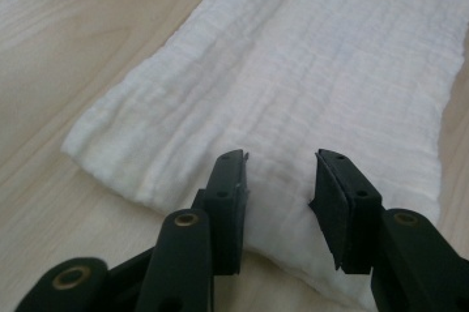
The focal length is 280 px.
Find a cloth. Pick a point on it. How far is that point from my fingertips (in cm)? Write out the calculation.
Where the fingertips would meet: at (277, 174), depth ≈ 11.4 cm
Cloth: at (316, 84), depth ≈ 14.7 cm
Ahead = object depth - fingertip depth = 14.7 - 11.4 = 3.3 cm
Right of the fingertips ≈ 2.3 cm
Down from the fingertips ≈ -4.4 cm
Distance = √(ahead² + right² + down²) = √(3.3² + 2.3² + (-4.4)²) = 6.0 cm
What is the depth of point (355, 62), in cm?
15.9
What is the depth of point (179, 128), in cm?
11.8
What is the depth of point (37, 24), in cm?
13.0
